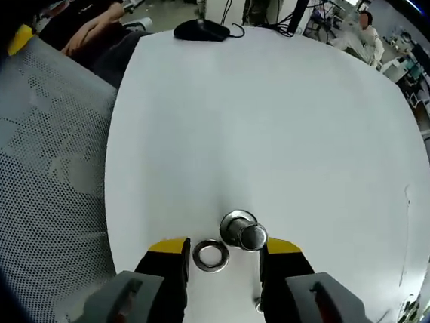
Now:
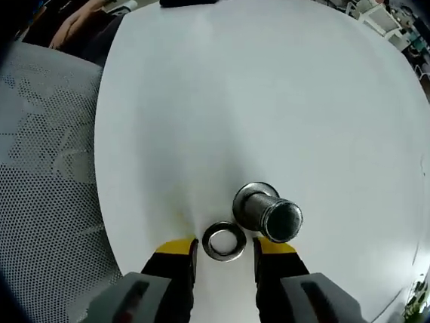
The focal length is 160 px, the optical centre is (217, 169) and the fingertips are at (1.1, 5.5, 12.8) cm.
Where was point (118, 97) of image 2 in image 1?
[130, 119]
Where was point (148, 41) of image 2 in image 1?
[162, 69]
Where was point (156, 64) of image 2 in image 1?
[166, 94]
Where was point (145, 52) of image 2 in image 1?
[158, 80]
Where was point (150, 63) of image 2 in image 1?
[161, 92]
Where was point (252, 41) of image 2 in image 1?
[250, 83]
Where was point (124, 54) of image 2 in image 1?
[138, 77]
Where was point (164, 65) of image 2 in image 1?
[173, 96]
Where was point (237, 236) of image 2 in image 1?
[222, 252]
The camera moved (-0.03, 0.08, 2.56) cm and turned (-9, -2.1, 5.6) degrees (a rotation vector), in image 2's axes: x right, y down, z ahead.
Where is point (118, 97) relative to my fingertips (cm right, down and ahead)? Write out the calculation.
Match in image 1: (130, 119)
Lens distortion: too large to triangulate
Depth ≈ 13.4 cm
Right of the camera ≈ -10.5 cm
Down from the camera ≈ -7.6 cm
Offset = (right, down, depth) − fingertips = (-10.5, -7.6, 13.4) − (1.1, 5.5, 12.8) = (-11.6, -13.1, 0.6) cm
Between the fingers? no
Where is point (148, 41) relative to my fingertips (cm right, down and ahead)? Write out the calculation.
Match in image 1: (162, 69)
Lens distortion: too large to triangulate
Depth ≈ 14.4 cm
Right of the camera ≈ -9.0 cm
Down from the camera ≈ -16.8 cm
Offset = (right, down, depth) − fingertips = (-9.0, -16.8, 14.4) − (1.1, 5.5, 12.8) = (-10.1, -22.3, 1.6) cm
Between the fingers? no
